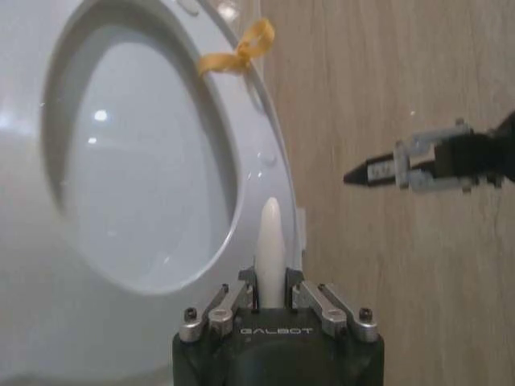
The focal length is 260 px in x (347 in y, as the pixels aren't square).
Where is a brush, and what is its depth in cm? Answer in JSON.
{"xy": [270, 242], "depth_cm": 18.8}
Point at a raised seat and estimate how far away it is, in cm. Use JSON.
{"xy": [96, 305], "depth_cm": 21.7}
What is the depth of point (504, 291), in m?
0.405
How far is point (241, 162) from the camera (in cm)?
33.4
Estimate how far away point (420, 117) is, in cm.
50.8
